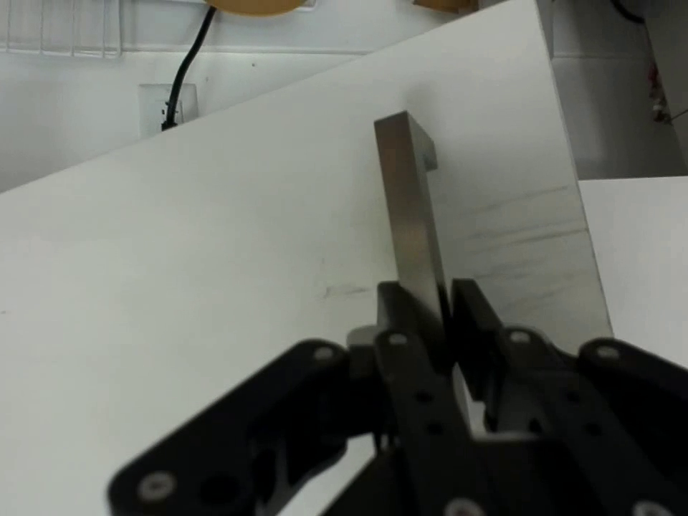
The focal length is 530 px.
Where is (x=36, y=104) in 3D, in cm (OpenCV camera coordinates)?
(-40.4, -20.1, 68.0)

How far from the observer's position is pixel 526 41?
0.652 feet

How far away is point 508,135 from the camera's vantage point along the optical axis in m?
0.20

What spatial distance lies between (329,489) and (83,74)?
2.284 feet

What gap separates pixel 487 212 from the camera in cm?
19.6

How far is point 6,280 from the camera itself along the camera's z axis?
0.847 ft

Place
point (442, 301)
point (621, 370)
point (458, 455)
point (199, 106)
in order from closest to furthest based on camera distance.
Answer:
1. point (458, 455)
2. point (621, 370)
3. point (442, 301)
4. point (199, 106)

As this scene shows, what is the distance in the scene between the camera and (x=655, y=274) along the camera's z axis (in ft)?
1.46

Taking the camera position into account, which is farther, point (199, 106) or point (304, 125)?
point (199, 106)

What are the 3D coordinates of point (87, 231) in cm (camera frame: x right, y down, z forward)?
(-12.2, -1.3, 24.8)

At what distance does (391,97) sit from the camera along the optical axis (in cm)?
21.2

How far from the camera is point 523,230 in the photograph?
19.2 centimetres

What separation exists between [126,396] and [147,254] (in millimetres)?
65

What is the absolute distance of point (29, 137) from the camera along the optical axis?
670mm

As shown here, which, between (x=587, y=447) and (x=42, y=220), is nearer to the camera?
(x=587, y=447)

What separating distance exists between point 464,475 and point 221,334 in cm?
16.3

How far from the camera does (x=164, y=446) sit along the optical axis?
0.295 feet

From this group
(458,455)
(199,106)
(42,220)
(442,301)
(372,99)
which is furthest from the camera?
(199,106)

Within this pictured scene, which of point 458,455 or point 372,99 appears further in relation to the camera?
point 372,99

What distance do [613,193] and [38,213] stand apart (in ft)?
1.39

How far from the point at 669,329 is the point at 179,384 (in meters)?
0.41

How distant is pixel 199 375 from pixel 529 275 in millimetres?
140

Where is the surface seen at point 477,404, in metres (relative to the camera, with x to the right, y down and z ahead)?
(0.037, 0.041, 0.147)
